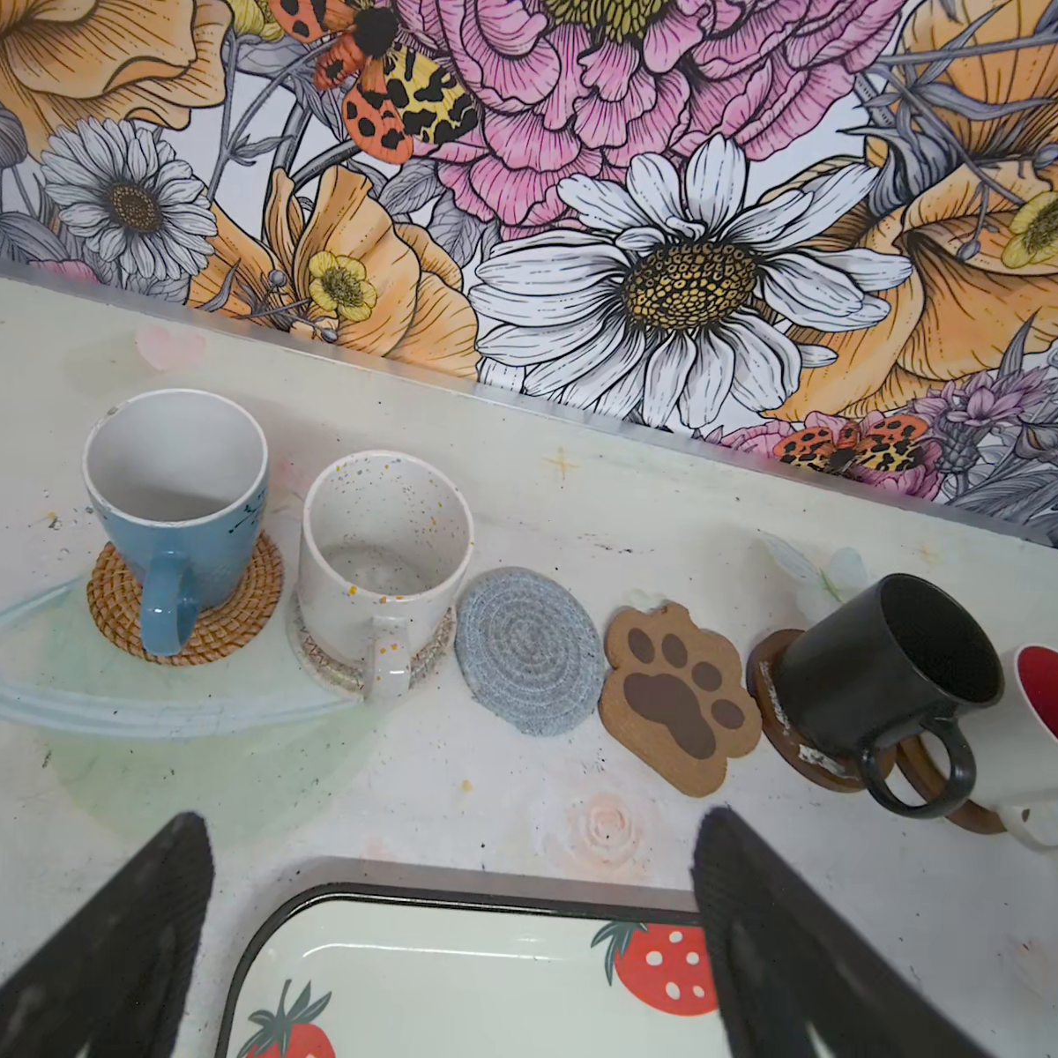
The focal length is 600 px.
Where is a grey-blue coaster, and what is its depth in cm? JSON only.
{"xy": [527, 644], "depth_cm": 39.9}
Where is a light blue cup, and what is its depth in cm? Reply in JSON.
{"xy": [175, 450], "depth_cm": 32.6}
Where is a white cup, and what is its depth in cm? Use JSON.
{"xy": [1056, 747], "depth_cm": 35.4}
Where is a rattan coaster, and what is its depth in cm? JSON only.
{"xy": [234, 622], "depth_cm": 35.6}
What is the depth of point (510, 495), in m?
0.481
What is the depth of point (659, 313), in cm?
51.2
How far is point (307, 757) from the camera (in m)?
0.329
